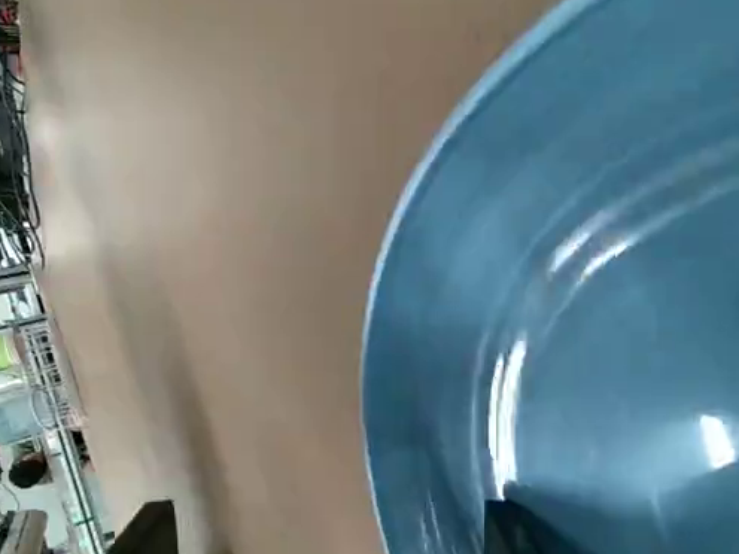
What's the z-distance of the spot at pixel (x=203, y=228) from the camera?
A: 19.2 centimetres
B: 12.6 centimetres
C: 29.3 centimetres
C
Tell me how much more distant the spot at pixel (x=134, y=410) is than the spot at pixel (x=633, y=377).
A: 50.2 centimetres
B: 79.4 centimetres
A
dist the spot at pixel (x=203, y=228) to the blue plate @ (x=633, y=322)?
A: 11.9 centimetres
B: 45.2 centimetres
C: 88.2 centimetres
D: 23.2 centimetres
D
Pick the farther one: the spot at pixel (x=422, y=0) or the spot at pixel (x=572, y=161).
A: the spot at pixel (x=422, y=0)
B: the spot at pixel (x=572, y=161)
A
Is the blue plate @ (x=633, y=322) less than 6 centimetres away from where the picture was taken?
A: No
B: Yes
A
